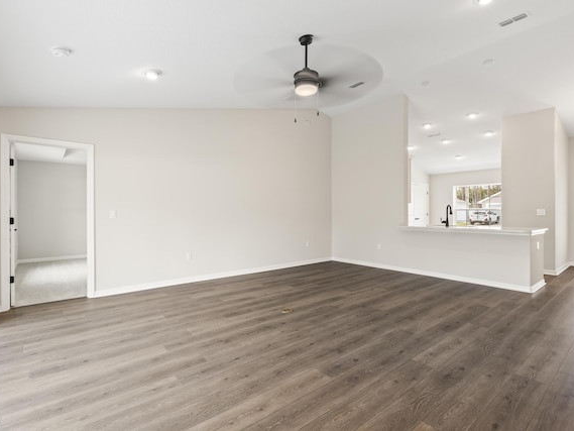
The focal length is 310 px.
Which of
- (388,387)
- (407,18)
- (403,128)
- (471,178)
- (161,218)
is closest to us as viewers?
(388,387)

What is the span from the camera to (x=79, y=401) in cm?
196

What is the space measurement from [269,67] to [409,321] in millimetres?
3381

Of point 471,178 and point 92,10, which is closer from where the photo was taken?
point 92,10

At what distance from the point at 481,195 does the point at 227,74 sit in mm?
10000

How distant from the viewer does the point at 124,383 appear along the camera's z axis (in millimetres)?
2170

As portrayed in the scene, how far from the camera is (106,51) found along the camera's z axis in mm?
2864

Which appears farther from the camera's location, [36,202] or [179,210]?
[36,202]

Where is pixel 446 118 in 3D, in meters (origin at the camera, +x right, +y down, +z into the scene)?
(3.25, -1.98, 6.44)

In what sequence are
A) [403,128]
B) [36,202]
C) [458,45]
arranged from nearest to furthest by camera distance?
[458,45] → [403,128] → [36,202]

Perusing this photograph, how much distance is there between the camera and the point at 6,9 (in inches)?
83.0

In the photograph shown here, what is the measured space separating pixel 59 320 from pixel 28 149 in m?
4.47

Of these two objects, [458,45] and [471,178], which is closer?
[458,45]

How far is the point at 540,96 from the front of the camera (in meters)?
5.14

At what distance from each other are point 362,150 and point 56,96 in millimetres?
5292

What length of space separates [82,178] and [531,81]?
9.80 m

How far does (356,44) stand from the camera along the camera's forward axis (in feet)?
11.9

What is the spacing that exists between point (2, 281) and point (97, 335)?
1799mm

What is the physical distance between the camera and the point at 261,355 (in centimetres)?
260

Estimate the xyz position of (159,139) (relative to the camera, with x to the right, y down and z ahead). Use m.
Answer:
(-2.02, -1.20, 4.84)

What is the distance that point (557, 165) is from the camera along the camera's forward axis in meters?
5.80

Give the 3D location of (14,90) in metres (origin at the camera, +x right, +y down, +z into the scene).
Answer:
(-3.02, -1.38, 3.33)

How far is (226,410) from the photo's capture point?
1.88 m
